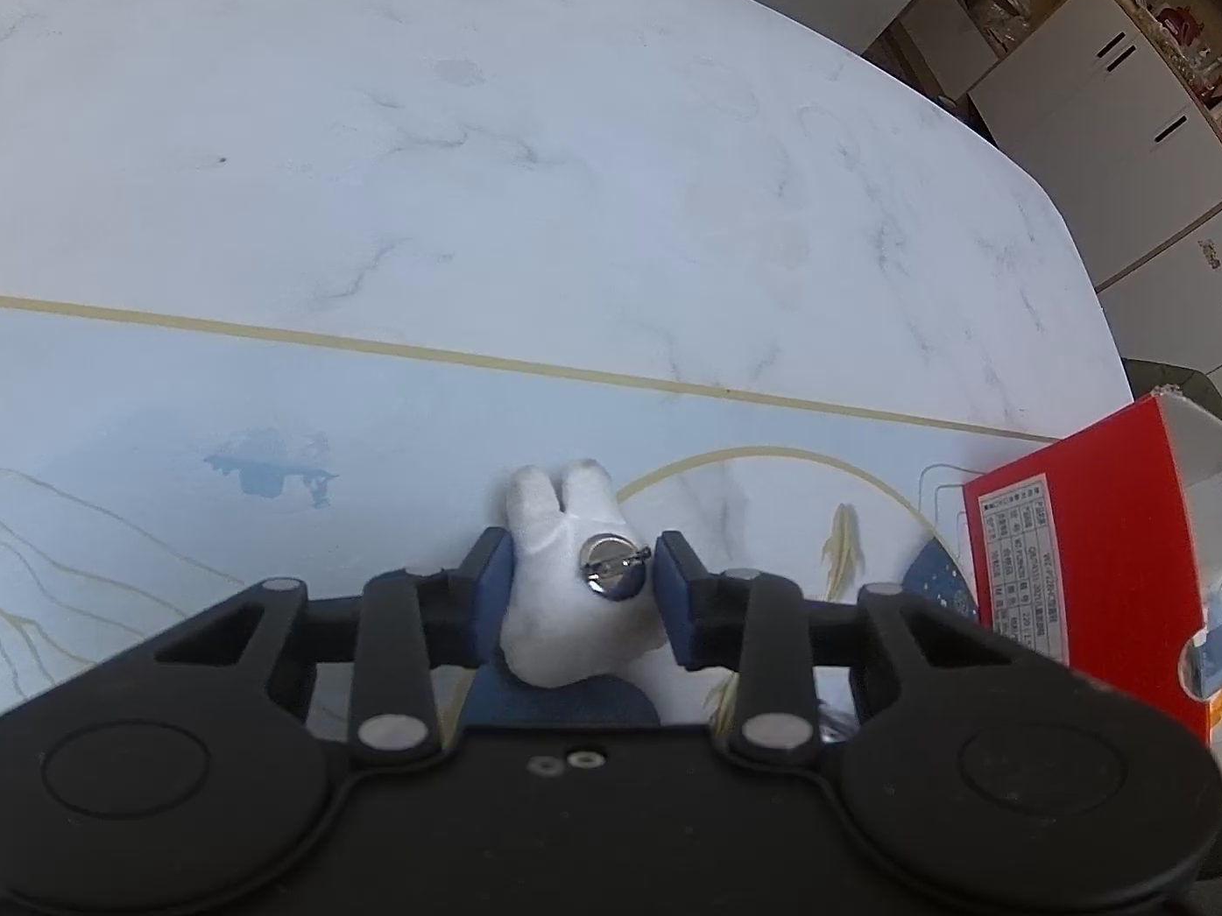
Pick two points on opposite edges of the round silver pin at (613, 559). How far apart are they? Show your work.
Actual span ≈ 1.6 cm
Edge pixels: (607, 600), (618, 535)
Apparent span = √((618 − 607)² + (600 − 535)²) = 66 px
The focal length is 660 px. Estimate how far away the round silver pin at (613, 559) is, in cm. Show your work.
Distance = focal length × actual span ÷ apparent span = 660 × 1.6 ÷ 66 = 16.0 cm
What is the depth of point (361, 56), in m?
0.226
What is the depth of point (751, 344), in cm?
24.3
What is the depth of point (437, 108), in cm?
23.0
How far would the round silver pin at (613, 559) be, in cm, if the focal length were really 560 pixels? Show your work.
Distance = focal length × actual span ÷ apparent span = 560 × 1.6 ÷ 66 = 13.6 cm
